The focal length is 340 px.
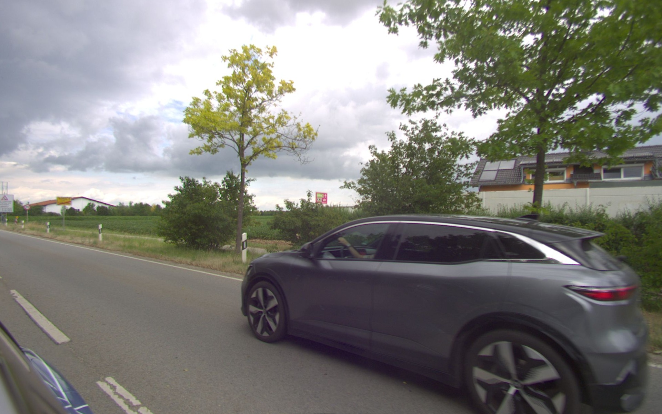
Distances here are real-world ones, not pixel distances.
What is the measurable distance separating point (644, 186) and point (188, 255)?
14389 mm

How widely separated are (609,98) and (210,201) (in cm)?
1182

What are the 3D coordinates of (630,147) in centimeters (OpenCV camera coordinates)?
(483, -90, 546)

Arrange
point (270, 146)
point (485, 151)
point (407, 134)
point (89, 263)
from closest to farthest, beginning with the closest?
point (485, 151), point (407, 134), point (89, 263), point (270, 146)

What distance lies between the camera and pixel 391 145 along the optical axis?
8.20 metres

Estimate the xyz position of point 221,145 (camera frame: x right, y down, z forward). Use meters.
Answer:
(-3.52, -1.99, 11.67)

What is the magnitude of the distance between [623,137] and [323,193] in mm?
13134

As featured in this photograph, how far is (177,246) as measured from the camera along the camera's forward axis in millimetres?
17252

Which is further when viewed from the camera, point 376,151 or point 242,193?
point 242,193

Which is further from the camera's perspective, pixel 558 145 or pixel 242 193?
pixel 242 193

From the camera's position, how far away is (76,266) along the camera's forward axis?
34.2ft

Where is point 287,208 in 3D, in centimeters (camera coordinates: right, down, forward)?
(-117, 7, 1036)

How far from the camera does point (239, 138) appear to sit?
11732 millimetres

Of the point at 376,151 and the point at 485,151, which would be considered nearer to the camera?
the point at 485,151

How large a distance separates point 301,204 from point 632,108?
7.69 m

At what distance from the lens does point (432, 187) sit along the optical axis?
6954mm

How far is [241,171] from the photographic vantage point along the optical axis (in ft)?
39.8

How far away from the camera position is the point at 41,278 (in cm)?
827

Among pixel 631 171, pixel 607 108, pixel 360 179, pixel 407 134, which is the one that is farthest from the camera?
pixel 631 171

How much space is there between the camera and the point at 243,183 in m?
12.1

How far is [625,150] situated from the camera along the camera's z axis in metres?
5.51

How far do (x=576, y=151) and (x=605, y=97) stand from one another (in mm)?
2100

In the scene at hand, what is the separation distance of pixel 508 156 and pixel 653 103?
2325 mm
